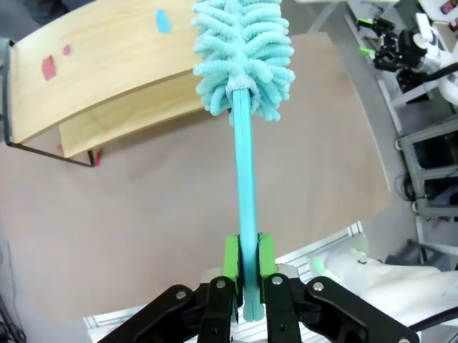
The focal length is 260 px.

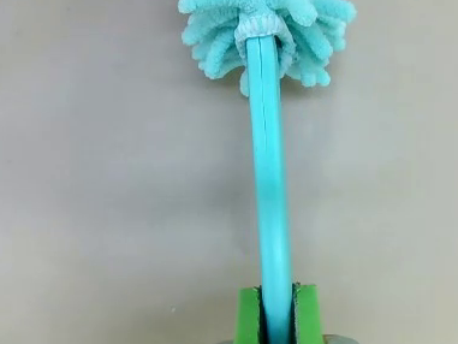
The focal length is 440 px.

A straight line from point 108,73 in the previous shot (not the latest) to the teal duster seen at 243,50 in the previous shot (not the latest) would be 272 mm long.
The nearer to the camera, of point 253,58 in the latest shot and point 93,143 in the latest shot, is point 253,58 in the latest shot.
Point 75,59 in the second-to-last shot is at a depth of 313 mm.
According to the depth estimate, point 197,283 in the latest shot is 226 mm from the camera.
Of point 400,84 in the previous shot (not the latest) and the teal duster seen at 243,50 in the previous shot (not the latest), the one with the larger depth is point 400,84 in the previous shot (not the latest).
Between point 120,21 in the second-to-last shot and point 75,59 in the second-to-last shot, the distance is 91 mm.
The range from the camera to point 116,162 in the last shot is 229 mm.
